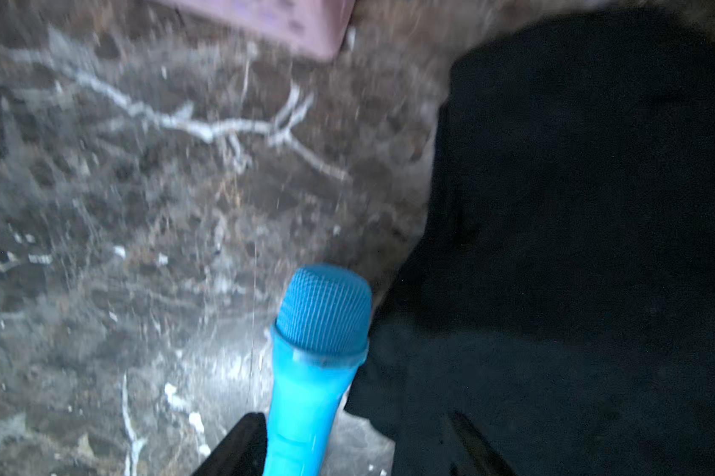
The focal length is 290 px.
the move, not forward, that aims the claw at the black folded t-shirt at pixel 585,219, in mm? Roughly is fine. Reply in plain English.
Move 113 mm to the right and 43 mm up to align with the black folded t-shirt at pixel 585,219.
How far do the arm's fingertips sit from the blue toy microphone at pixel 321,330, in mm? Roughly is fine. Reply in plain English.
About 37 mm.
Along the gripper's pointing direction, would the black folded t-shirt at pixel 585,219 lie beyond a 50 mm advance?
yes
